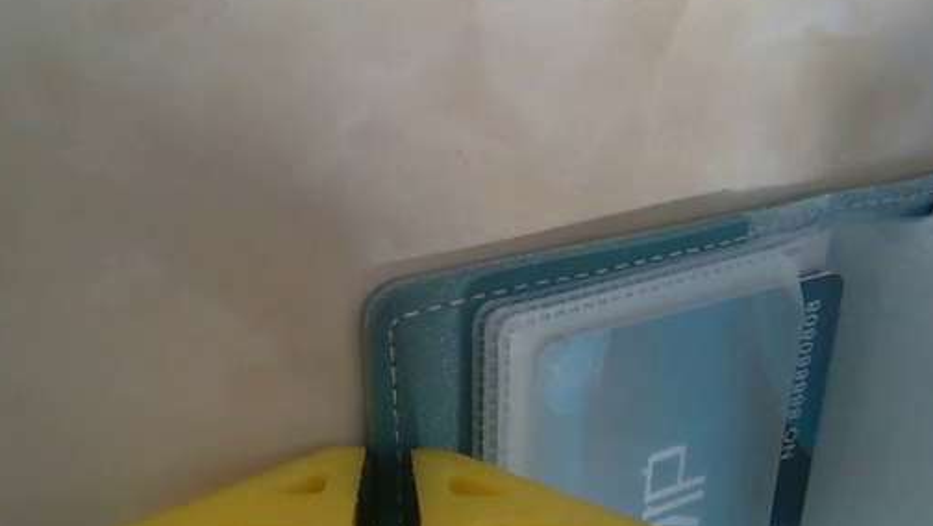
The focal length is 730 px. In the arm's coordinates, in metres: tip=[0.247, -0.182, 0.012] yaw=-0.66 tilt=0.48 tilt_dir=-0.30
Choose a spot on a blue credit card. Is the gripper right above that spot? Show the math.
Blue credit card: pixel (674, 441)
Going straight down, the gripper lands at: (390, 481)
Gap right in the picture ≈ 0.043 m
Gap up in the picture ≈ -0.001 m
Picture right, in the arm's axes = (cos(yaw), sin(yaw)) = (cos(-0.66), sin(-0.66)) = (0.790, -0.613)
Picture up, in the arm's axes = (-sin(yaw), cos(yaw)) = (0.613, 0.790)
Move = gap right × picture right + gap up × picture up = 0.043 × (0.790, -0.613) + (-0.001) × (0.613, 0.790) = (0.033, -0.027) m
New position = tip + move = (0.247, -0.182) + (0.033, -0.027) = (0.280, -0.209) m
Distance to move = √(0.033² + (-0.027)²) = 0.043 m
Lined up (within 0.02 m)? 0.043 ≥ 0.02, so no
